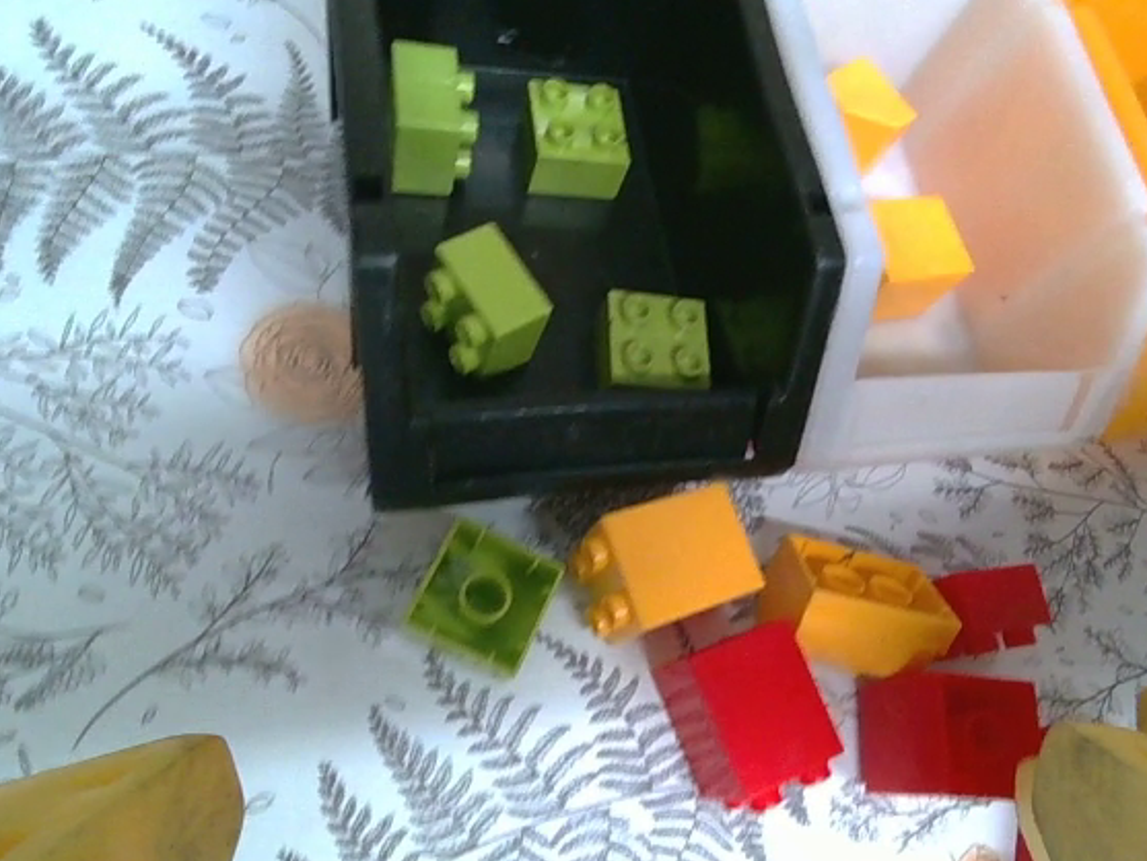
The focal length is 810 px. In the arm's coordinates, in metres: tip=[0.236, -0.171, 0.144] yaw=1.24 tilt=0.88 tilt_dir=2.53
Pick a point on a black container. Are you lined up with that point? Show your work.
Black container: pixel (721, 219)
Where the gripper would land if lowered vertically: (473, 784)
Gap right in the picture ≈ 0.059 m
Gap up in the picture ≈ 0.161 m
Picture right, in the arm's axes = (cos(yaw), sin(yaw)) = (cos(1.24), sin(1.24)) = (0.325, 0.946)
Picture up, in the arm's axes = (-sin(yaw), cos(yaw)) = (-0.946, 0.325)
Move = gap right * picture right + gap up * picture up = 0.059 * (0.325, 0.946) + 0.161 * (-0.946, 0.325) = (-0.133, 0.108) m
Target = tip + move = (0.236, -0.171) + (-0.133, 0.108) = (0.103, -0.063) m
Distance to move = sqrt((-0.133)^2 + 0.108^2) = 0.171 m
Lined up (within 0.02 m)? 0.171 >= 0.02, so no
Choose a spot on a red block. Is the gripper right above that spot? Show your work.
Red block: pixel (748, 713)
Where the gripper would land if lowered vertically: (473, 784)
Gap right in the picture ≈ 0.064 m
Gap up in the picture ≈ 0.017 m
Picture right, in the arm's axes = (cos(yaw), sin(yaw)) = (cos(1.24), sin(1.24)) = (0.325, 0.946)
Picture up, in the arm's axes = (-sin(yaw), cos(yaw)) = (-0.946, 0.325)
Move = gap right * picture right + gap up * picture up = 0.064 * (0.325, 0.946) + 0.017 * (-0.946, 0.325) = (0.005, 0.066) m
Target = tip + move = (0.236, -0.171) + (0.005, 0.066) = (0.241, -0.105) m
Distance to move = sqrt(0.005^2 + 0.066^2) = 0.066 m
Lined up (within 0.02 m)? 0.066 >= 0.02, so no
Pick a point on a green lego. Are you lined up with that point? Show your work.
Green lego: pixel (487, 590)
Where the gripper would land if lowered vertically: (473, 784)
Gap right in the picture ≈ -0.003 m
Gap up in the picture ≈ 0.048 m
Picture right, in the arm's axes = (cos(yaw), sin(yaw)) = (cos(1.24), sin(1.24)) = (0.325, 0.946)
Picture up, in the arm's axes = (-sin(yaw), cos(yaw)) = (-0.946, 0.325)
Move = gap right * picture right + gap up * picture up = -0.003 * (0.325, 0.946) + 0.048 * (-0.946, 0.325) = (-0.046, 0.013) m
Target = tip + move = (0.236, -0.171) + (-0.046, 0.013) = (0.190, -0.158) m
Distance to move = sqrt((-0.046)^2 + 0.013^2) = 0.048 m
Lined up (within 0.02 m)? 0.048 >= 0.02, so no
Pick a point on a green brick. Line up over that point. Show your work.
Green brick: pixel (579, 132)
Where the gripper would land if lowered vertically: (473, 784)
Gap right in the picture ≈ 0.019 m
Gap up in the picture ≈ 0.201 m
Picture right, in the arm's axes = (cos(yaw), sin(yaw)) = (cos(1.24), sin(1.24)) = (0.325, 0.946)
Picture up, in the arm's axes = (-sin(yaw), cos(yaw)) = (-0.946, 0.325)
Move = gap right * picture right + gap up * picture up = 0.019 * (0.325, 0.946) + 0.201 * (-0.946, 0.325) = (-0.184, 0.083) m
Target = tip + move = (0.236, -0.171) + (-0.184, 0.083) = (0.052, -0.088) m
Distance to move = sqrt((-0.184)^2 + 0.083^2) = 0.202 m
Lined up to begin with (within 0.02 m)? 0.202 >= 0.02, so no
